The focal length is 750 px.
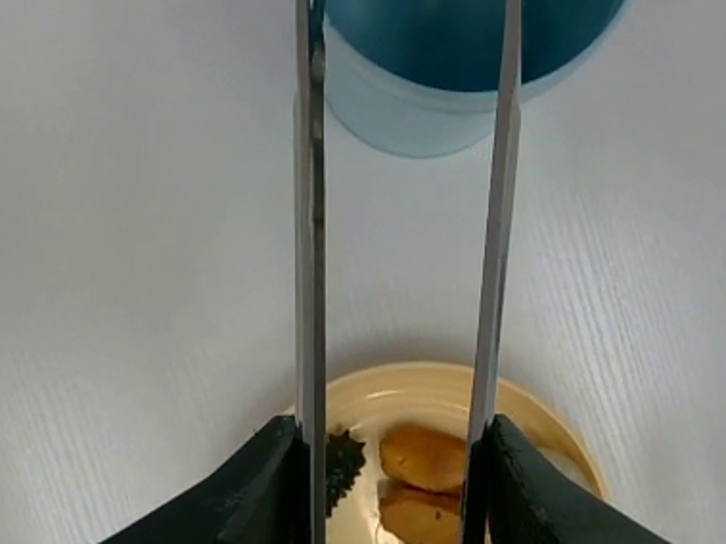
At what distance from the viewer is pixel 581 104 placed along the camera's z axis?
37.8 cm

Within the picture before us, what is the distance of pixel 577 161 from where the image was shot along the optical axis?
379 millimetres

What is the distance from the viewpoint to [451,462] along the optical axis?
0.367 metres

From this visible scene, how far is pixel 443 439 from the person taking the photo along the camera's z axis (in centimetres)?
37.2

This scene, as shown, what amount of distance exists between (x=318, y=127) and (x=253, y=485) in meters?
0.282

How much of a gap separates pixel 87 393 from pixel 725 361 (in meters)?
0.331

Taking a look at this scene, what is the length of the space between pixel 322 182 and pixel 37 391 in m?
0.179

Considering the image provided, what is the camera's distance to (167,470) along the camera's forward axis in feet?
1.252

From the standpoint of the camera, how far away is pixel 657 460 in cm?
38.6

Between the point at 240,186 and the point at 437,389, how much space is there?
0.460 ft

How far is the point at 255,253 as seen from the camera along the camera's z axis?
0.379 meters

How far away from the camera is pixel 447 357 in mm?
382

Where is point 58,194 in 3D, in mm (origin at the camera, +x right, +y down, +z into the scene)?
(-150, -38, 376)

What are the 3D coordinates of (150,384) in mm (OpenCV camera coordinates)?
(-108, 57, 380)

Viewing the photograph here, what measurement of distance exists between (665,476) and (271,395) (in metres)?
0.214

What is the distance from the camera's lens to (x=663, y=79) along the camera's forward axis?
37.8cm

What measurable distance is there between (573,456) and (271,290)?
17.3 cm

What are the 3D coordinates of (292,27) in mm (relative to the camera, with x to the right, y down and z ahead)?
(-34, -118, 375)
